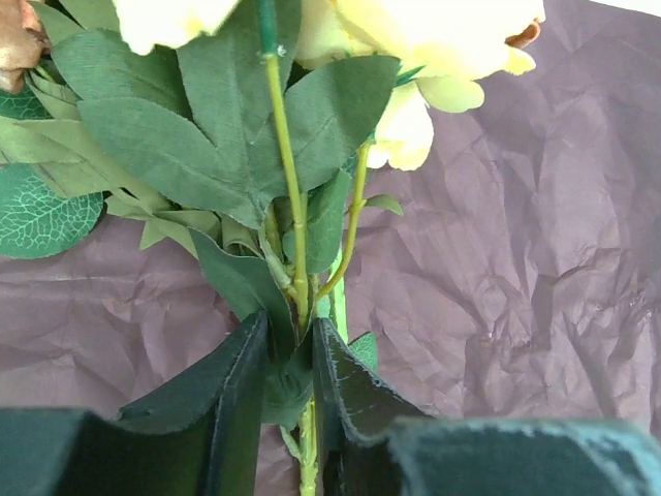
Q1. depth from camera for point 371,87
In centimetres, please.
A1. 9.8

Q2. Of point 156,80 and point 642,287, is the latter farther from the camera? Yes or no?
A2. yes

Q3. Say the depth of point 166,288. In centimetres, please.
A3. 16.2

Q4. Estimate the distance that separates point 642,287 and point 156,80. In centimetres, please.
A4. 23.5

Q5. Given point 640,119 and point 94,131, return the one closer to the camera.
A5. point 94,131

